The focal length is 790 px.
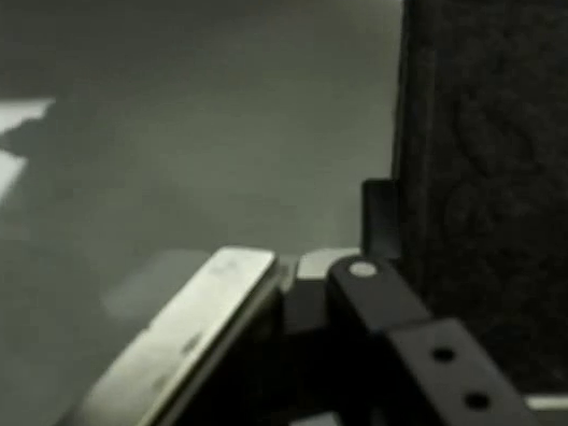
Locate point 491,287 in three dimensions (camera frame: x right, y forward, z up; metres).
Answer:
(0.046, 0.171, -0.017)

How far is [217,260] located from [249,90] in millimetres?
294

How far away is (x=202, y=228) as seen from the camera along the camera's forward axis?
33.2 cm

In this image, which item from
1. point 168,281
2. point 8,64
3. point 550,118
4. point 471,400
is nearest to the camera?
point 471,400

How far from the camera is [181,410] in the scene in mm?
95

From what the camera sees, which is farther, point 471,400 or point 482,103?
point 482,103

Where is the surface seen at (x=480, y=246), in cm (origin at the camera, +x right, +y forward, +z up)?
(4.3, 17.0, -0.7)

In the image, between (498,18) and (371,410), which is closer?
(371,410)

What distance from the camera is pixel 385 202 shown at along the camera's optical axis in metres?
0.148

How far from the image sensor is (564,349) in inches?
6.73

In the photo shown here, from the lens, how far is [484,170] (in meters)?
0.168

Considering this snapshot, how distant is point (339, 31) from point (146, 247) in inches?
7.67

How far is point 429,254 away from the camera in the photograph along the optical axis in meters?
0.171

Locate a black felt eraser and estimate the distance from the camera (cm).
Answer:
(528, 133), 16.5 cm

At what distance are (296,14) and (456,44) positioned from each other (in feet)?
1.031

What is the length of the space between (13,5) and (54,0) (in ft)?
0.074

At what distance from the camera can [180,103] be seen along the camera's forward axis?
1.324ft

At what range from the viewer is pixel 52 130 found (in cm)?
38.7
